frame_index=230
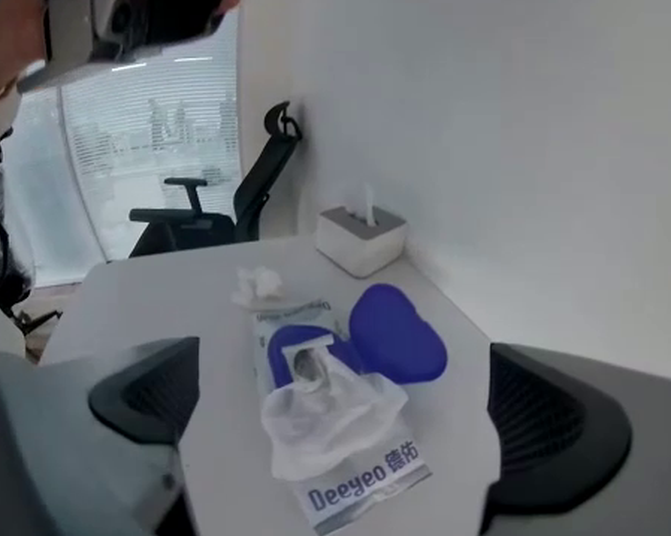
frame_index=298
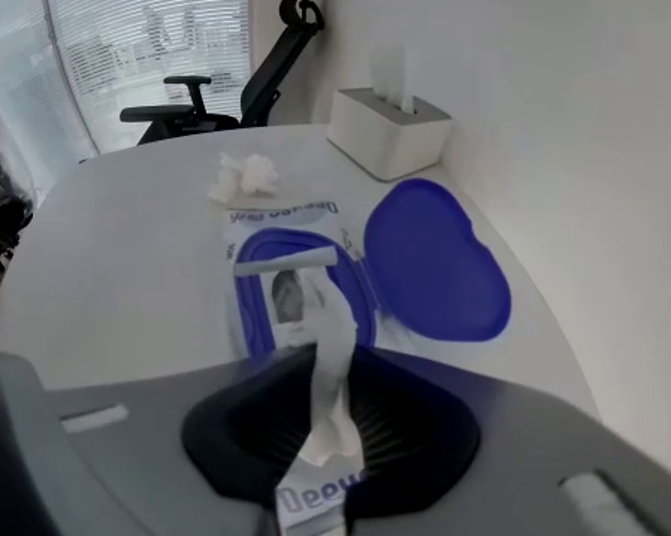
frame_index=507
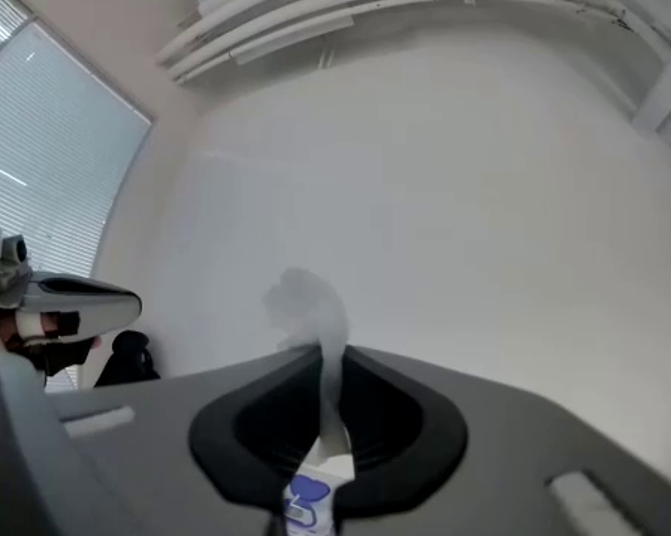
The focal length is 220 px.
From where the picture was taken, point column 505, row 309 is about 53.4 cm away.
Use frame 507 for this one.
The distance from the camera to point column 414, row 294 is 62.6 cm.
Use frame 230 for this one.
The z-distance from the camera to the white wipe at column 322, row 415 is 16.4 cm.
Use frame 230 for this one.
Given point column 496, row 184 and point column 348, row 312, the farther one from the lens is point column 348, row 312.
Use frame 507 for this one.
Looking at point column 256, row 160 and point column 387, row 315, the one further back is point column 256, row 160.
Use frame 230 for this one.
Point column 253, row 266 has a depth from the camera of 35.1 cm.
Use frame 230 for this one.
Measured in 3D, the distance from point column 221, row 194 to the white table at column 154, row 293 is 163.5 cm.
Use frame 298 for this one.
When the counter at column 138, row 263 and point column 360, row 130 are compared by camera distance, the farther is point column 360, row 130.
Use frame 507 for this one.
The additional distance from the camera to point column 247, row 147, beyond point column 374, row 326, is 37.2 cm.
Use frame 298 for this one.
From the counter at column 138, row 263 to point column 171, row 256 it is 3.1 cm.
